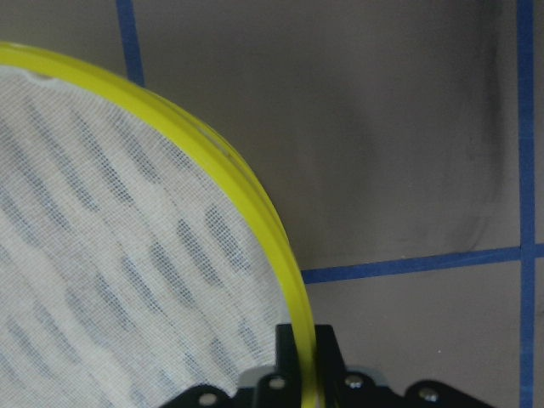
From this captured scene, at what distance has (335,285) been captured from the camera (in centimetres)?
26.7

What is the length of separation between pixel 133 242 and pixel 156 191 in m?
0.028

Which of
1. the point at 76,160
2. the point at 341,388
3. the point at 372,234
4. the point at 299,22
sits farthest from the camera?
the point at 372,234

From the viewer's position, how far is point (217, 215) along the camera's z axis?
170mm

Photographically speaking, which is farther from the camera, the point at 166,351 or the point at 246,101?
the point at 246,101

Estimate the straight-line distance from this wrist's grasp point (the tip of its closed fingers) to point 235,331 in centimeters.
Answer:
3.6

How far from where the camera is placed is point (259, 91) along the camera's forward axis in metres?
0.244

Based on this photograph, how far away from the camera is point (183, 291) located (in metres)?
0.183

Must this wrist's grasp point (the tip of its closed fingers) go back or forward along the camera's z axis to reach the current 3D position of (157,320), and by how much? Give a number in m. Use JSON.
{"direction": "forward", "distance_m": 0.027}

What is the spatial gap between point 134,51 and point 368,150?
15.7 cm

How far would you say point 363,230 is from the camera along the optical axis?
0.261m

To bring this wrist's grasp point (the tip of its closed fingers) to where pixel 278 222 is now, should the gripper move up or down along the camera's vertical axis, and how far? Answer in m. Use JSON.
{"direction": "up", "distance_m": 0.053}

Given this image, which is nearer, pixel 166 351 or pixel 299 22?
pixel 166 351

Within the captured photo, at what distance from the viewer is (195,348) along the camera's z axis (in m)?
0.184

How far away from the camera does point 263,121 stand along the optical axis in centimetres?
24.8

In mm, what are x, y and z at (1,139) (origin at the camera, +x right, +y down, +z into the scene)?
(-117, -26, 165)

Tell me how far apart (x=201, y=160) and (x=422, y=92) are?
0.176m

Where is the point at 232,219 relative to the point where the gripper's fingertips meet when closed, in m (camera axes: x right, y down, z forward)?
(-0.030, -0.052, 0.009)

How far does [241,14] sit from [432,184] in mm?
160

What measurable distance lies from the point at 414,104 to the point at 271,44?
0.316 feet

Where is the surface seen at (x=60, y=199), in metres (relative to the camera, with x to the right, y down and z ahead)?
(-0.097, -0.001, 0.176)

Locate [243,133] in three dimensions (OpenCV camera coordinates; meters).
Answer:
(-0.021, -0.043, 0.249)

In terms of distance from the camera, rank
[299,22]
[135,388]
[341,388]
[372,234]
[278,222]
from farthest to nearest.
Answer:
[372,234], [299,22], [135,388], [278,222], [341,388]

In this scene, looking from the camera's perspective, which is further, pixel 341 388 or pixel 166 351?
pixel 166 351

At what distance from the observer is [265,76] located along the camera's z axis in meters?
0.243

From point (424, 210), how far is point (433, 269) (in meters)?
0.042

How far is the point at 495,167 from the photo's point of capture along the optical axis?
0.254 m
